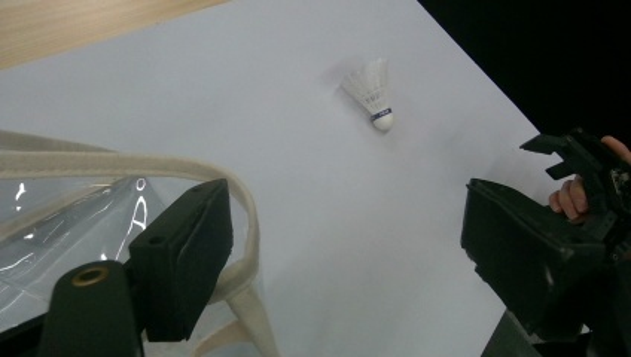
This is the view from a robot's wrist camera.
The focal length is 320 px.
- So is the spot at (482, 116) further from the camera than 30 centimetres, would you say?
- yes
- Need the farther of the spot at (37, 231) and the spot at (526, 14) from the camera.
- It would be the spot at (526, 14).
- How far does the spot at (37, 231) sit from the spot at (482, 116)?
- Roughly 53.9 centimetres in a straight line.
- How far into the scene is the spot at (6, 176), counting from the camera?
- About 11.1 centimetres.
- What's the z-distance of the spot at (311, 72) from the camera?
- Looks like 40.3 centimetres.
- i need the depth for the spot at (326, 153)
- The camera is 36.7 centimetres from the spot at (326, 153).
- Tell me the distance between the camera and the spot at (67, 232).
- It's roughly 25.2 centimetres from the lens.
